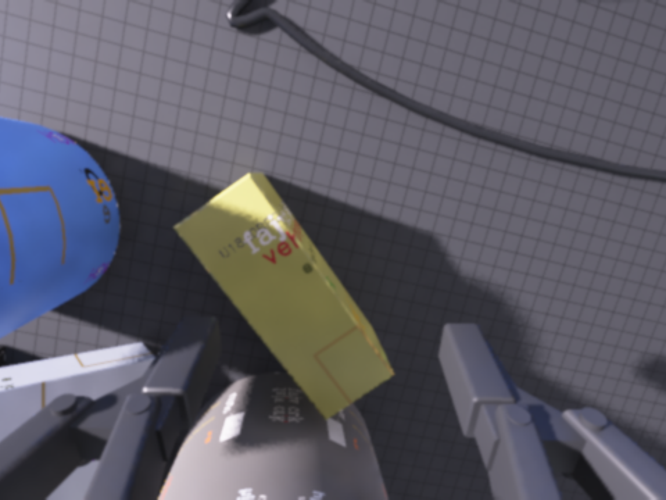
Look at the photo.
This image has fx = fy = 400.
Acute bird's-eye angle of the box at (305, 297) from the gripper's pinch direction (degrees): 54
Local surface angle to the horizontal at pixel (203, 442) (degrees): 89
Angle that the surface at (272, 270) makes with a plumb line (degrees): 90
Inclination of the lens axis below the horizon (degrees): 78
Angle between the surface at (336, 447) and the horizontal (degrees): 89
